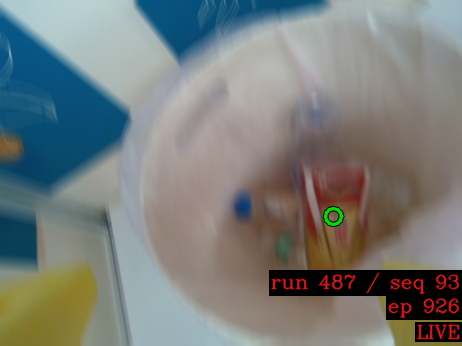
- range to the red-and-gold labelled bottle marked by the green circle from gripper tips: 8.9 inches.
